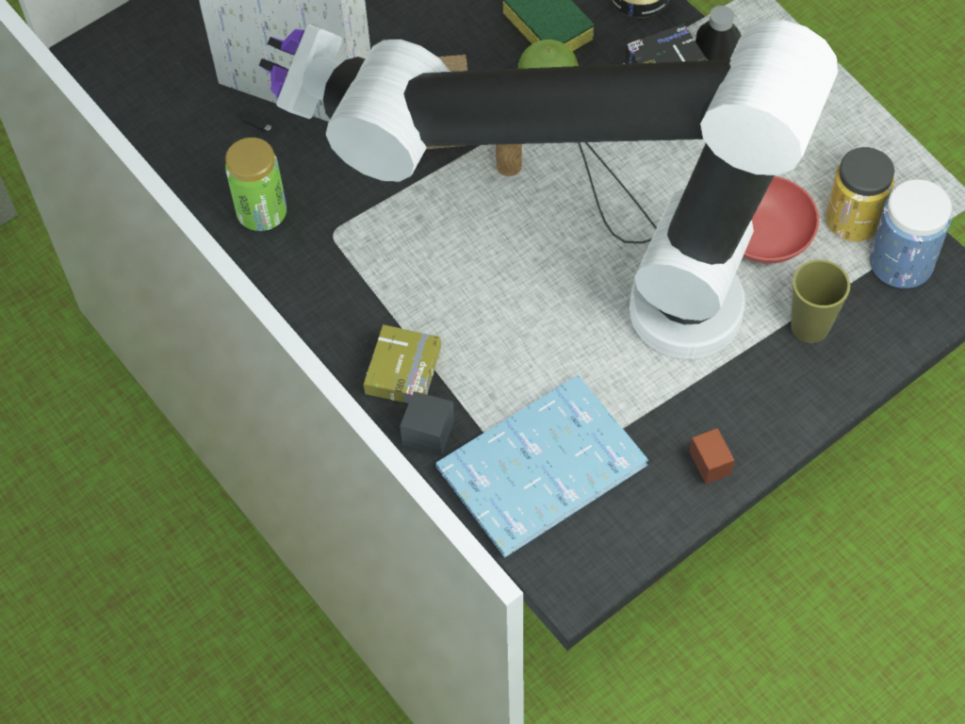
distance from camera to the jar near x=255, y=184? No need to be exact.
Close to 221 centimetres.
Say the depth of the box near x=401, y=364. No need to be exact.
The box near x=401, y=364 sits about 217 centimetres away.
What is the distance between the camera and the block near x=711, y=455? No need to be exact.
Depth: 209 centimetres.
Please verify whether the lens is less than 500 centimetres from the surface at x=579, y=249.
yes
